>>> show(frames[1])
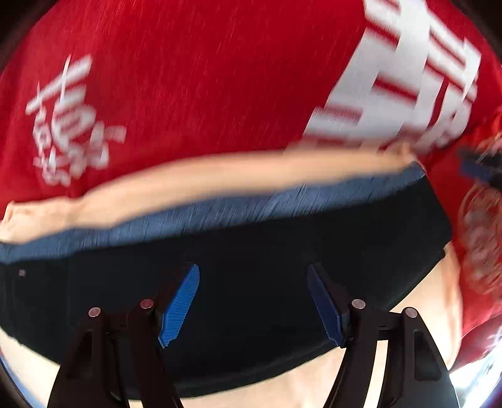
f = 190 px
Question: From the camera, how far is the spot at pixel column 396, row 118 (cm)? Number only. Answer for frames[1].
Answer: 17.0

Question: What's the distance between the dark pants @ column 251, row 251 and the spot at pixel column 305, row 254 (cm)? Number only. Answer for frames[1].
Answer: 5.0

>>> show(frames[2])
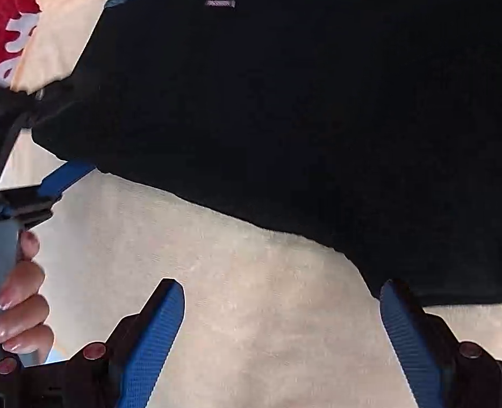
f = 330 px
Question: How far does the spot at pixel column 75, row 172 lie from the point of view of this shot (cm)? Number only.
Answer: 23.8

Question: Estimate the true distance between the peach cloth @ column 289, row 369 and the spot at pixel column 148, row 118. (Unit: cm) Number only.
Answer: 18.8

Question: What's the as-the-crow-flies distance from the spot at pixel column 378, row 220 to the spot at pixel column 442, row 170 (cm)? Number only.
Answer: 4.0

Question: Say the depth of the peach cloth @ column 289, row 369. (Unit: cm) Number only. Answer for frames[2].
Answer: 18.7

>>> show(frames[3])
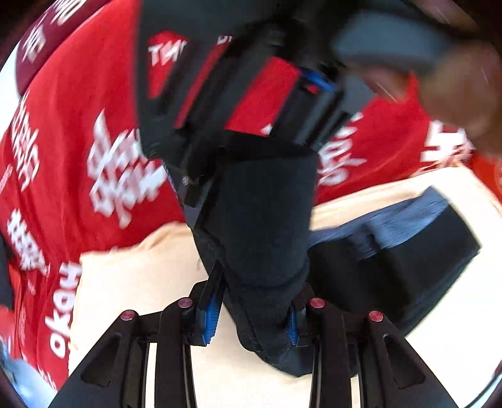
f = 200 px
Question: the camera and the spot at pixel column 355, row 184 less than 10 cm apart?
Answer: no

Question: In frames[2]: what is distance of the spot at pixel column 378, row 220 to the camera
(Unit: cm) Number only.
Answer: 15.2

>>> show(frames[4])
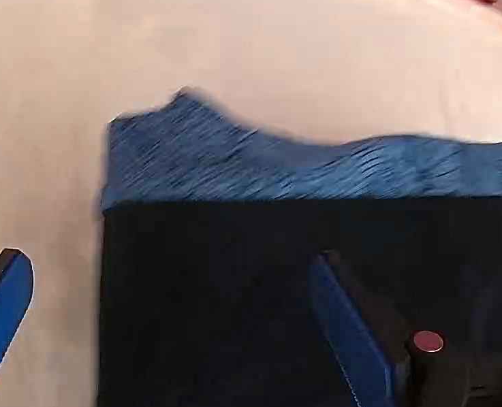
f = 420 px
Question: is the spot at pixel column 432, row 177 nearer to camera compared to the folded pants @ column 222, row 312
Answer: no

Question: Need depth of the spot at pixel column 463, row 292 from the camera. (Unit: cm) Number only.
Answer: 20.7

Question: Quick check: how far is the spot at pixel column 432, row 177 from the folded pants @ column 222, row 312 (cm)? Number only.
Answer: 13.0

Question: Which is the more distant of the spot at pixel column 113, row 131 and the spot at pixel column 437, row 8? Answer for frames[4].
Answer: spot at pixel column 437, row 8

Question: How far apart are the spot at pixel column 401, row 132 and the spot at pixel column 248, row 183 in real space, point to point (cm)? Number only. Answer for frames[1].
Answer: 22.9

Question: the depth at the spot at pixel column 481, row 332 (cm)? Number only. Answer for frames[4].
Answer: 20.5

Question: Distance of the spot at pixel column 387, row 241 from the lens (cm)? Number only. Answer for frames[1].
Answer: 18.4

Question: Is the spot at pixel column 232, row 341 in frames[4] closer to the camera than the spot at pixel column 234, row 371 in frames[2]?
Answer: yes

